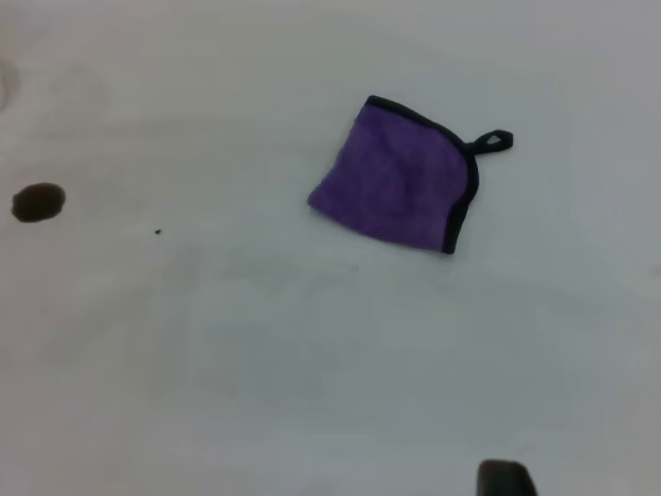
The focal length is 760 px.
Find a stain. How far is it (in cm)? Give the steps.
Pixel: (39, 202)
Endpoints: (13, 203), (64, 203)
Span in pixels = 64 - 13 = 51 px
Real span ≈ 3.9 cm
Distance from the camera = focal length * real span / span in pixels = 760 * 3.9 / 51 = 58.1 cm
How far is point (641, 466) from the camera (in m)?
0.487
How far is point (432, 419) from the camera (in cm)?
50.2
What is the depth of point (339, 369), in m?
0.520
